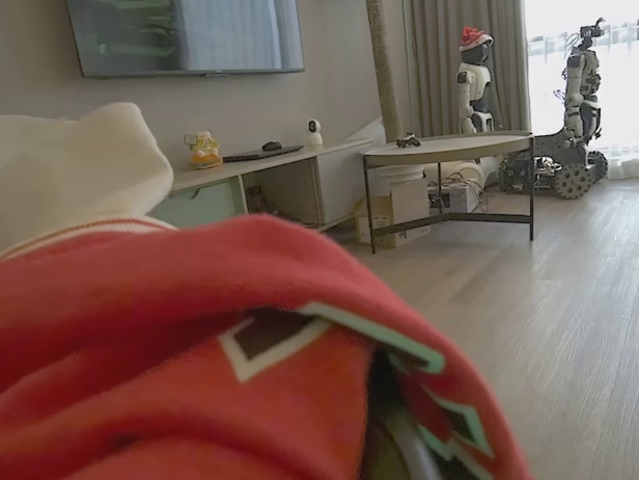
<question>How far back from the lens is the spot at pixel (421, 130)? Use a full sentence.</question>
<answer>In this image, the depth of the spot at pixel (421, 130) is roughly 145.8 in.</answer>
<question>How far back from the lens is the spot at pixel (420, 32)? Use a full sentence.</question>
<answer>In this image, the depth of the spot at pixel (420, 32) is roughly 140.1 in.</answer>
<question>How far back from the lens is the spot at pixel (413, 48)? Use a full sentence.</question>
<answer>In this image, the depth of the spot at pixel (413, 48) is roughly 141.8 in.</answer>
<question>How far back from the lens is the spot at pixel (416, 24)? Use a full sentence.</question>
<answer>In this image, the depth of the spot at pixel (416, 24) is roughly 140.2 in.</answer>
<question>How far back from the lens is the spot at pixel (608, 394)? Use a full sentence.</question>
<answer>In this image, the depth of the spot at pixel (608, 394) is roughly 43.3 in.</answer>
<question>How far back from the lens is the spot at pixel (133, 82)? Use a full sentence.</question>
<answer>In this image, the depth of the spot at pixel (133, 82) is roughly 76.7 in.</answer>
